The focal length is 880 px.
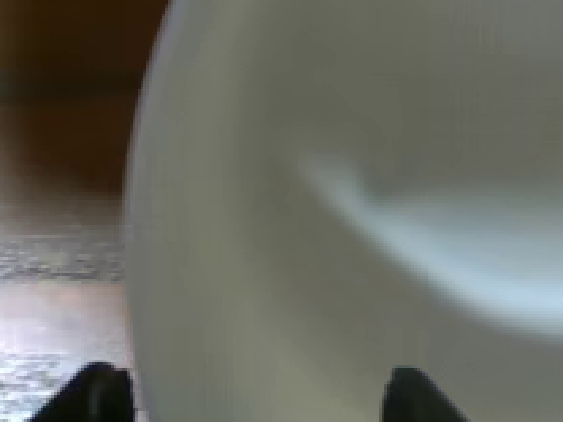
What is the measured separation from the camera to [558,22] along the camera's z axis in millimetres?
117

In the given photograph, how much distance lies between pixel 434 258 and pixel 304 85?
0.031 meters

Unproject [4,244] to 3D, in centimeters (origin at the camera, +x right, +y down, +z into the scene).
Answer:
(-3.8, 0.5, 12.1)

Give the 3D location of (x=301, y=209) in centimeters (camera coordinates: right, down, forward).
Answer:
(0.3, 0.0, 11.7)

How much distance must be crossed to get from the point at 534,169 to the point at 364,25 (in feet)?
0.104

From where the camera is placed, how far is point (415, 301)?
0.124 m

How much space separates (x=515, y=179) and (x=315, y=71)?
0.032 m

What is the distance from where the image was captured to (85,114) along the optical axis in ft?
0.386

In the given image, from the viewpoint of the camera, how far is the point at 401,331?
0.125 metres

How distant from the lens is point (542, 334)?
129 millimetres

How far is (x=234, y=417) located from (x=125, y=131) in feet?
0.132

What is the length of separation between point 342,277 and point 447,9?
3.8 centimetres

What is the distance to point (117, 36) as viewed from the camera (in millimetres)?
115

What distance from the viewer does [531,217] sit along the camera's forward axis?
0.124 m

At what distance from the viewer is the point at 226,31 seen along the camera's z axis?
108mm

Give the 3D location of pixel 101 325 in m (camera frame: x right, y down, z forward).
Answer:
(-0.026, 0.016, 0.128)

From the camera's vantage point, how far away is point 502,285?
0.413 ft

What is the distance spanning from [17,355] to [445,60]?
0.239 ft
